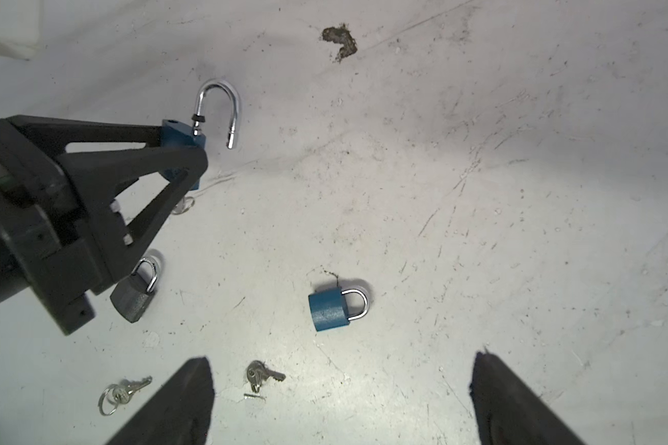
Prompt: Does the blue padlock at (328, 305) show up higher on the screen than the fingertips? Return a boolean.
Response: True

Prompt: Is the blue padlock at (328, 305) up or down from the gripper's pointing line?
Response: Down

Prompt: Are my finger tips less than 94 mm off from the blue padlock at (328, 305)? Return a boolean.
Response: False

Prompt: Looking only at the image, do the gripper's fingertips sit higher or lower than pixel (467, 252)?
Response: Lower

